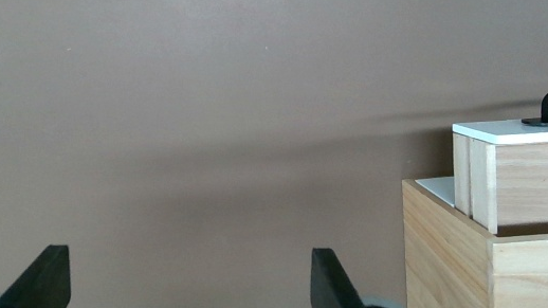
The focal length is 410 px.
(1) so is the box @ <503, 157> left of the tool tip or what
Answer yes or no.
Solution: no
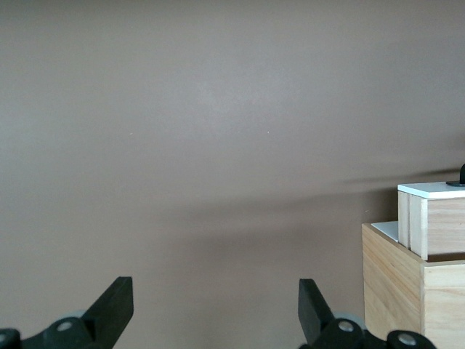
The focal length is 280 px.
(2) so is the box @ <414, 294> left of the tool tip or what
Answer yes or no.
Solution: no
